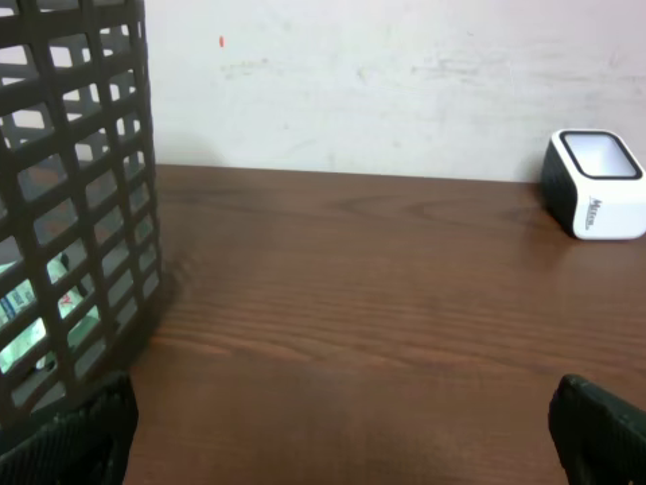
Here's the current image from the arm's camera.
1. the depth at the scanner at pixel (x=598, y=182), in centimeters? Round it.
44 cm or so.
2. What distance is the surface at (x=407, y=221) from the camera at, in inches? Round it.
Somewhere near 20 in.
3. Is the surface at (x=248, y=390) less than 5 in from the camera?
no
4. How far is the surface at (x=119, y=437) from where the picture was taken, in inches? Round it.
That's 4 in.
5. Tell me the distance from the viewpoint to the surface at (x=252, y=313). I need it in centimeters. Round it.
It's roughly 37 cm from the lens.
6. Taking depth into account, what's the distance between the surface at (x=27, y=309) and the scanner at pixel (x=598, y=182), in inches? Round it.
That's roughly 20 in.
